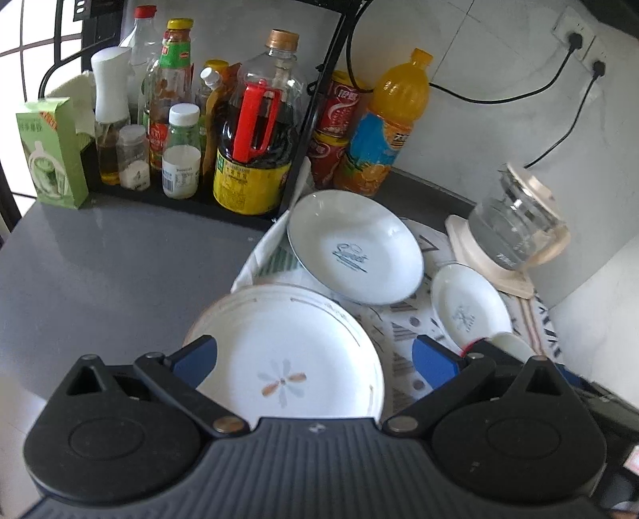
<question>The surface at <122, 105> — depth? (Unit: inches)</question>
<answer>~11.3 inches</answer>
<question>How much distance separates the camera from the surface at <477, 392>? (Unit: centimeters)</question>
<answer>~7.5 centimeters</answer>
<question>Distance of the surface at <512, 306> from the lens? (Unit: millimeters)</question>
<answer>~486 millimeters</answer>
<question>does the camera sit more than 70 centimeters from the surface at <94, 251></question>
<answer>no</answer>
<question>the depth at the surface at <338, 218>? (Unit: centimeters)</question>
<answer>~45.1 centimeters</answer>
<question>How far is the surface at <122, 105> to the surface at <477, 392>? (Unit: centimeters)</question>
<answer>~44.5 centimeters</answer>
